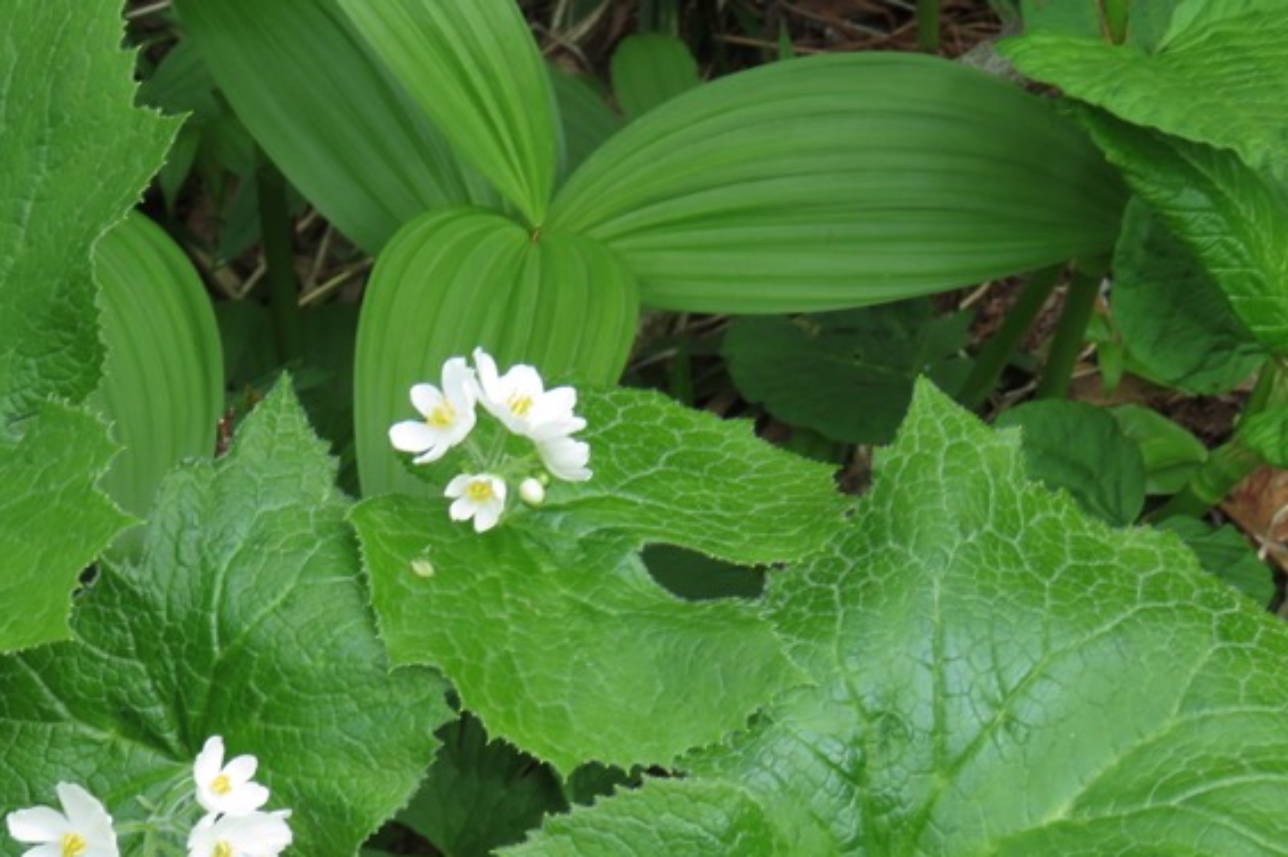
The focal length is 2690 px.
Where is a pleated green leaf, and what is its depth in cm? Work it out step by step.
Location: (840, 185)
Opposite edges: (552, 208), (1109, 172)
Size in the image = sqrt((1109 - 552)^2 + (208 - 172)^2) = 558 px
True size ≈ 10.3 cm
Depth = focal length * true size / size in the image = 2690 * 10.3 / 558 = 49.7 cm
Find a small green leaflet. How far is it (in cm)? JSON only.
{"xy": [135, 723], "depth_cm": 42.2}
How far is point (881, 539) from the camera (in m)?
0.430
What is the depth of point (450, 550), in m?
0.420
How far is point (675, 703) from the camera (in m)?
0.410
